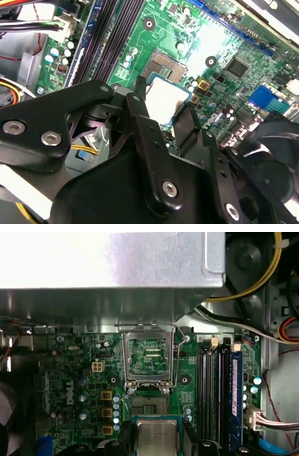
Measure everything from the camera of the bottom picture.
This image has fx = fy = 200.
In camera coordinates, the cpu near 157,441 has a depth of 15 cm.
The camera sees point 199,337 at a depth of 21 cm.
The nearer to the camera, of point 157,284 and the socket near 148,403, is point 157,284.
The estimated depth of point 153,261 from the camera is 7 cm.
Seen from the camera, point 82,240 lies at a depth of 7 cm.
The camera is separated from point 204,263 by 7 cm.
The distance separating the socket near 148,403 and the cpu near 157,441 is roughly 6 cm.
